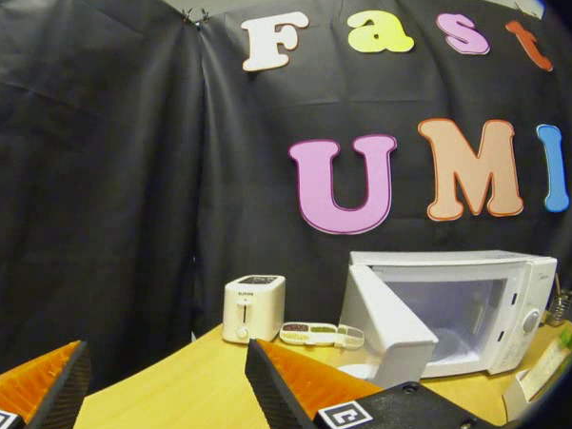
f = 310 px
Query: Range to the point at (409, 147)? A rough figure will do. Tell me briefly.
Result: Looks like 78 cm.
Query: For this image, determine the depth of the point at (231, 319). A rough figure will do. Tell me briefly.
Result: 65 cm, roughly.
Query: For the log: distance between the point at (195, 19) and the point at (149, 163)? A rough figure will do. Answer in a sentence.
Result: They're about 93 cm apart.
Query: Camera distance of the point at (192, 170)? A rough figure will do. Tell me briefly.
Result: Maybe 90 cm.
